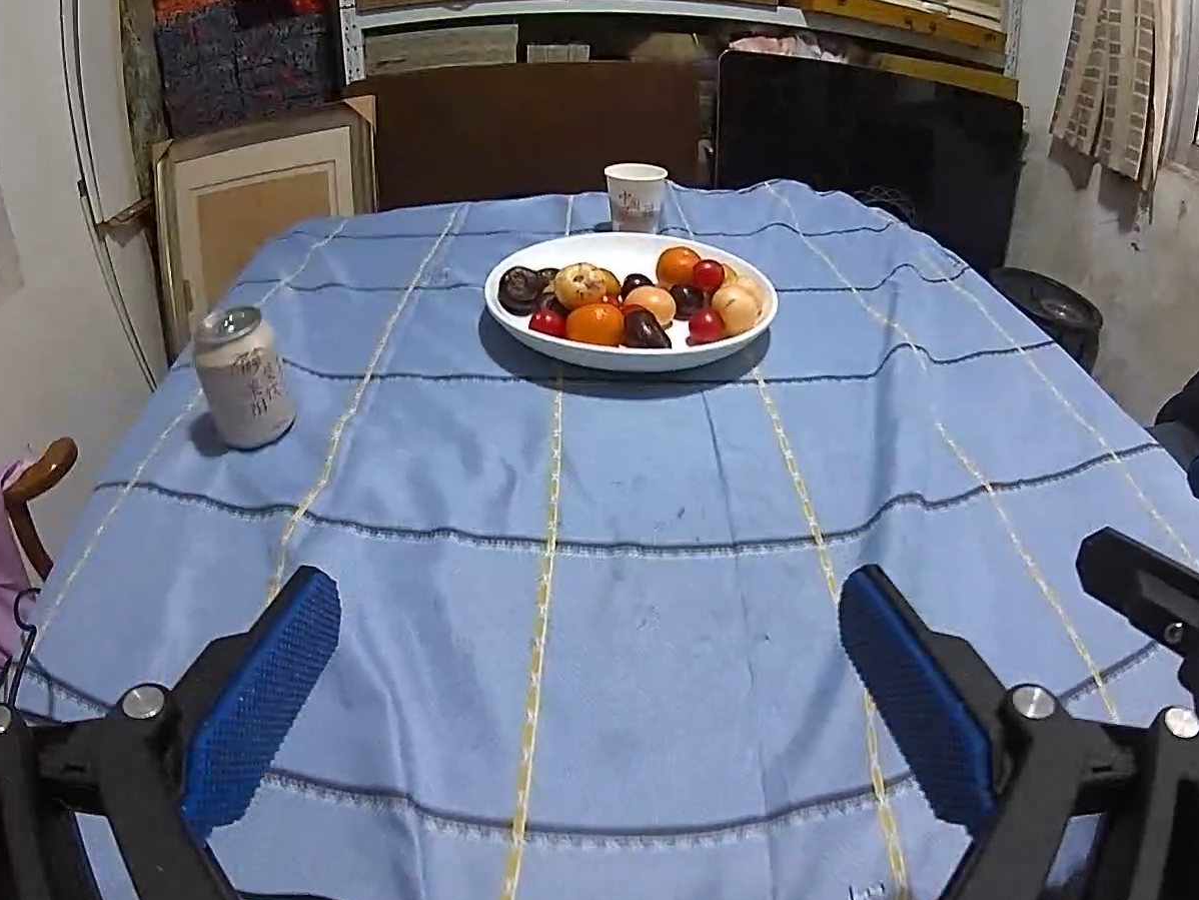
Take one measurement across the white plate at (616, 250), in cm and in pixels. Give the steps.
Real span ≈ 25.1 cm
Opposite edges: (484, 290), (774, 314)
Span in pixels = sqrt((774 - 484)^2 + (314 - 290)^2) = 291 px
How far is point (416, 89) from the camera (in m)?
1.346
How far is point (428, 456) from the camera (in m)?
0.400
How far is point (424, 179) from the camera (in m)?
1.442
